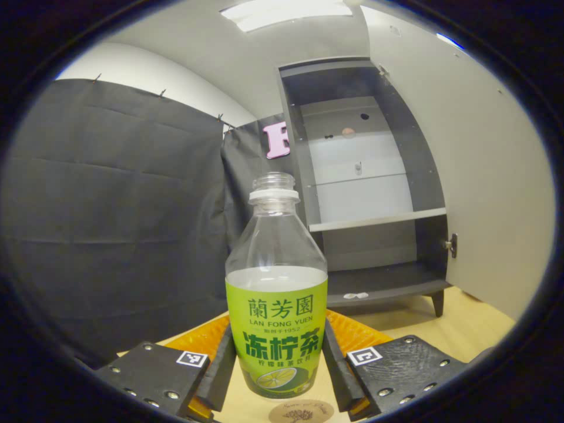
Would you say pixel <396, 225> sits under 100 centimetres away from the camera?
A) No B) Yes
B
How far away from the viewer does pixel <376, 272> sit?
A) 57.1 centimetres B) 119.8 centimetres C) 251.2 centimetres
A
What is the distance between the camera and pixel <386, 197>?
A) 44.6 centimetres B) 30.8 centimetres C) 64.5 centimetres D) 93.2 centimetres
C
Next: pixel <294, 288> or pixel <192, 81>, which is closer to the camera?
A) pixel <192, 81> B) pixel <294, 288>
B
